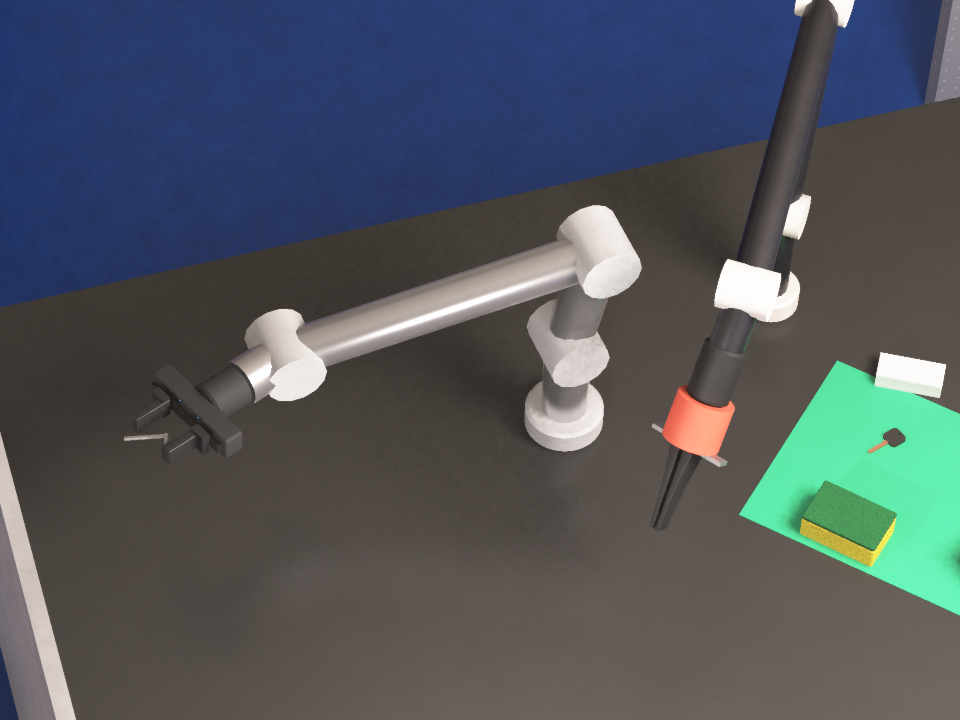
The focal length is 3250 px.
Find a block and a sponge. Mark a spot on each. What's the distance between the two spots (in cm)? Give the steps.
Block: at (910, 375), depth: about 413.0 cm
Sponge: at (848, 523), depth: about 396.6 cm
Gap across the image: about 20.4 cm
Depth gap = 413.0 - 396.6 = 16.4 cm
Straight-line distance = sqrt(gap across the image^2 + depth gap^2) = sqrt(20.4^2 + 16.4^2) = 26.2 cm
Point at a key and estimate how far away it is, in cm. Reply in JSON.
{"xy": [890, 439], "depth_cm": 409.1}
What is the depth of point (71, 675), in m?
3.86
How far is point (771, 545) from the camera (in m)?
3.99
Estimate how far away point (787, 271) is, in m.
4.16
